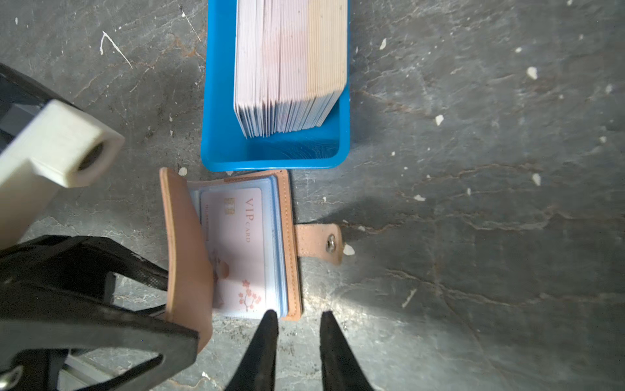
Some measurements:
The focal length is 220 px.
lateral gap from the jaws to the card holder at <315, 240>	1 cm right.
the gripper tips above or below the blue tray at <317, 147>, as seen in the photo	Below.
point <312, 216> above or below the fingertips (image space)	Above.
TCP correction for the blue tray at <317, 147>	1 cm right, 5 cm up.
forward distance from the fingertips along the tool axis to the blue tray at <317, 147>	10 cm.
